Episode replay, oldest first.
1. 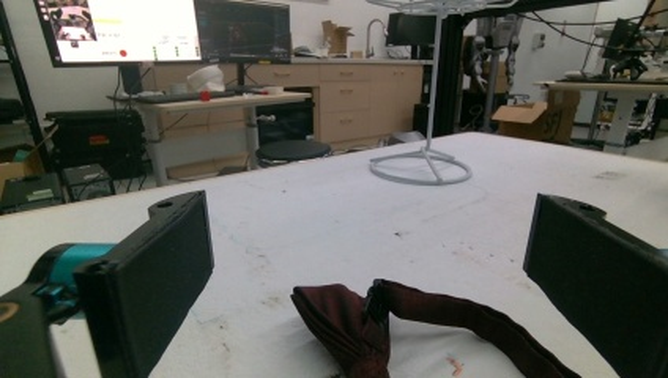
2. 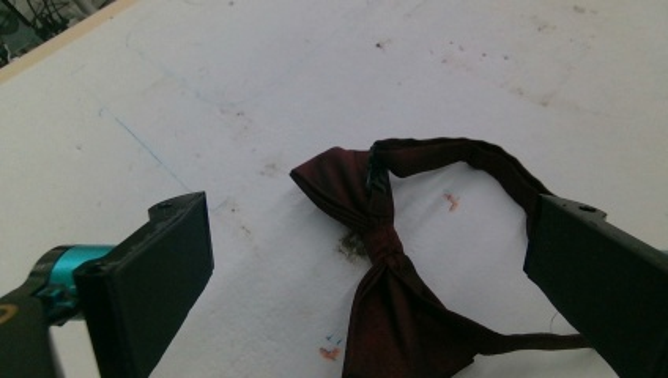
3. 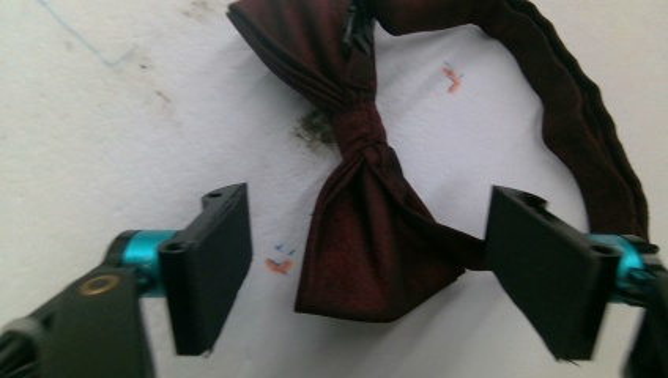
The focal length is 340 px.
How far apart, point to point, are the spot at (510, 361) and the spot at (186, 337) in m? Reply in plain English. From the spot at (510, 361) to the spot at (186, 337) it is 0.11 meters.
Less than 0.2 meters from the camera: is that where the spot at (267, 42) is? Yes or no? yes
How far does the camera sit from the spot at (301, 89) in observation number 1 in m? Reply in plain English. The spot at (301, 89) in observation number 1 appears at a camera distance of 2.83 meters.
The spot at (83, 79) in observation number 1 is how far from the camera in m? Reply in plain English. Measured from the camera, the spot at (83, 79) in observation number 1 is 2.52 meters away.
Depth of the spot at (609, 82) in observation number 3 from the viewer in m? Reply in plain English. The image puts the spot at (609, 82) in observation number 3 at a depth of 0.14 meters.
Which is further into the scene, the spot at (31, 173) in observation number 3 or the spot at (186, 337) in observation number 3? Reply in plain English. When the spot at (31, 173) in observation number 3 and the spot at (186, 337) in observation number 3 are compared by camera distance, the farther is the spot at (31, 173) in observation number 3.
